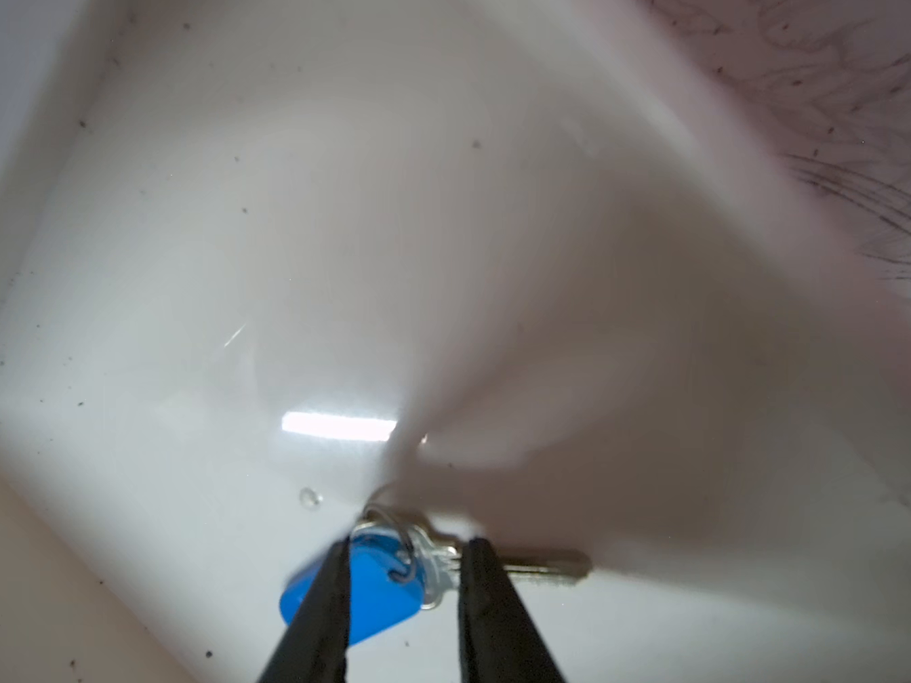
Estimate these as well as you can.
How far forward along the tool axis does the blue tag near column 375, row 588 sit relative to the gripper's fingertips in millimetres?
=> 7 millimetres
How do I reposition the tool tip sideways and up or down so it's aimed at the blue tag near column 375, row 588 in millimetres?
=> Left: 9 millimetres, then down: 16 millimetres
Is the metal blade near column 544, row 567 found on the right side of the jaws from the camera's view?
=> Yes
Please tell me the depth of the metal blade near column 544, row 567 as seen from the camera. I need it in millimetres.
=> 100 millimetres
